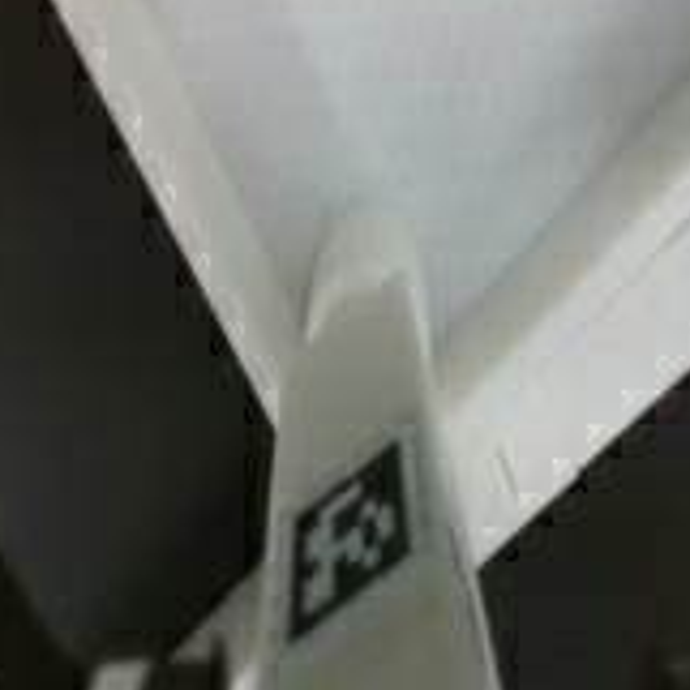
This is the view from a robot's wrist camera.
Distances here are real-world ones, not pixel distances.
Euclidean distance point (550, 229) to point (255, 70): 3.3in
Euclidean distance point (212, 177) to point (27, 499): 3.7in
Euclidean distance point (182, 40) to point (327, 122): 1.6in
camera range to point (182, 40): 7.2in
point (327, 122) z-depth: 7.3in
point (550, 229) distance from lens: 7.3in
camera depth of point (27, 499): 8.8in
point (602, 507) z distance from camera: 8.3in
